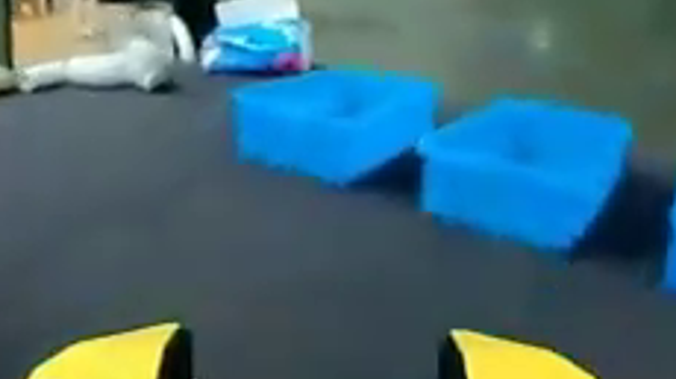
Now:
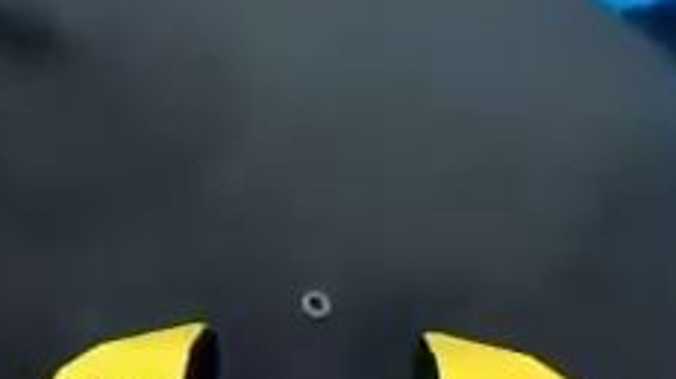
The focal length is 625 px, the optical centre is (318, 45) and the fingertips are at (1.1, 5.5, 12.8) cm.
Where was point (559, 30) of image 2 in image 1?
[303, 214]
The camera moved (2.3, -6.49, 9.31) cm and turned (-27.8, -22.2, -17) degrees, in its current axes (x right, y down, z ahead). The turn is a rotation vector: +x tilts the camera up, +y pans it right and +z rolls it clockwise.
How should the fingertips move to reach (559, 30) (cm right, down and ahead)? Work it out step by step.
Match in image 1: (303, 214)
Lens distortion: small
Corrected for the turn = (303, 214) rotated by (27.8, 22.2, 17) degrees = (550, -68)
Disparity in y = -68 - 30 = -98 px
Pixels from centre = -68 - 45 = -113 px
Depth = (focal length · move down - pixels from centre · move ahead) / disparity = (625 · (-6.49) - (-113) · 9.31) / (-98) = (-4056.25 - (-1052.03)) / (-98) = -3004.22 / (-98) = 30.7 cm
Right of the camera ≈ 12.5 cm
Down from the camera ≈ -0.7 cm
Offset = (right, down, depth) - fingertips = (12.5, -0.7, 30.7) - (1.1, 5.5, 12.8) = (11.4, -6.2, 17.9) cm
Is that point where the fingertips would close? no
